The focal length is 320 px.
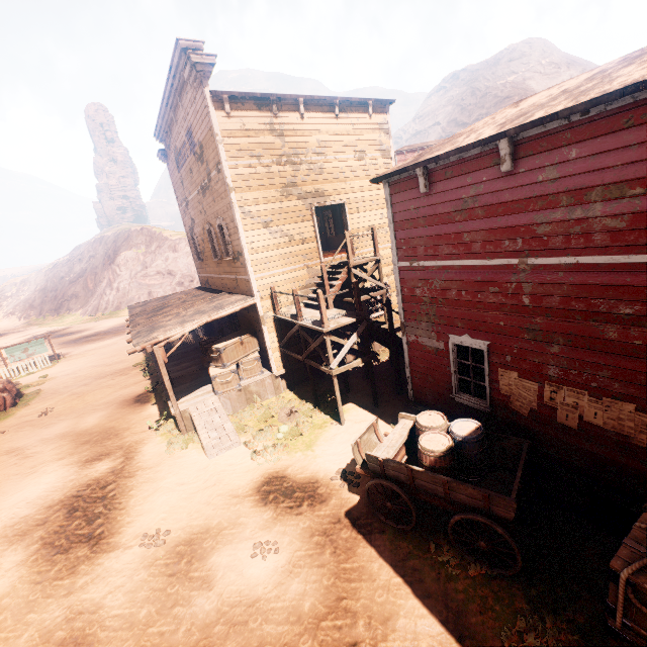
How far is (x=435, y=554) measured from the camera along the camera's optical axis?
610 cm

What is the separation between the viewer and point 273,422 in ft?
38.1

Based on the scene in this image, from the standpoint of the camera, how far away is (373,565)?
6113 mm

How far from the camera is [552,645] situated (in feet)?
14.9

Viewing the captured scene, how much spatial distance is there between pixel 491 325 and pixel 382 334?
484cm

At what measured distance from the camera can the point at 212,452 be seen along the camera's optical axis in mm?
10359

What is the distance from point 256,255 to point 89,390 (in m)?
13.8

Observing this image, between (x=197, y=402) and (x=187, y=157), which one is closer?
(x=197, y=402)

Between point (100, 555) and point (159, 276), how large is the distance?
165ft

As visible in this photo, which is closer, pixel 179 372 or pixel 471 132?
pixel 471 132

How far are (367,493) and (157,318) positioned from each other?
38.2 feet

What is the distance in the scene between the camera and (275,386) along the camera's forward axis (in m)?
13.4

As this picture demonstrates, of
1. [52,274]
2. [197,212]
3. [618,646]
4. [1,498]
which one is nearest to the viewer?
[618,646]

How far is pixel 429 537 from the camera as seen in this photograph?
6438 millimetres

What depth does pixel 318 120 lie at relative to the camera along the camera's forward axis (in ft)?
42.1

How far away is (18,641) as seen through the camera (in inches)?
235

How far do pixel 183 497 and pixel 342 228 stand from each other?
16.0 m

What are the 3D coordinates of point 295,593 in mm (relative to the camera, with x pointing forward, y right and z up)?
(5891, -506, -4924)

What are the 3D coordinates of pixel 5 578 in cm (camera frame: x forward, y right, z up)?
(732, -719, -577)

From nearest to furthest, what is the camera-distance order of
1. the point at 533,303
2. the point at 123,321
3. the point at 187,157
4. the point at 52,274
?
the point at 533,303 < the point at 187,157 < the point at 123,321 < the point at 52,274

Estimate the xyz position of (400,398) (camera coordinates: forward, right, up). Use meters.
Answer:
(11.59, 2.77, -2.70)

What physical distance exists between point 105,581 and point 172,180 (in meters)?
19.0

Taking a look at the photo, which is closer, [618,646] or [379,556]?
[618,646]
